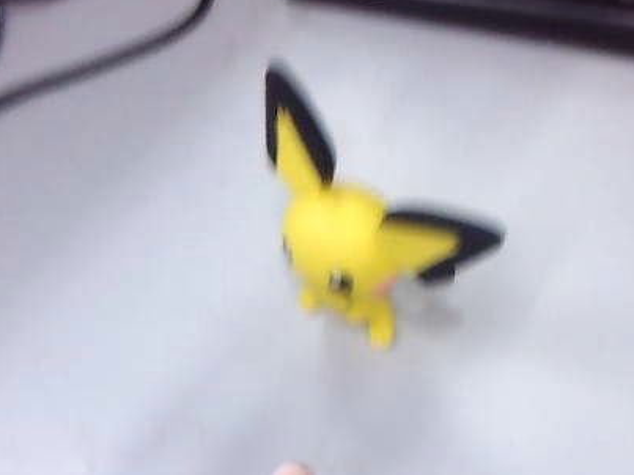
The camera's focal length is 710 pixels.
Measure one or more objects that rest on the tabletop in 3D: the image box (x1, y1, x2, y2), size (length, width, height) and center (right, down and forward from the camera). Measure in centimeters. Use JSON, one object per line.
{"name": "yellow pichu figurine", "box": [266, 66, 502, 348], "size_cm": [5.9, 2.5, 6.8], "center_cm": [1.3, 0.7, 17.9]}

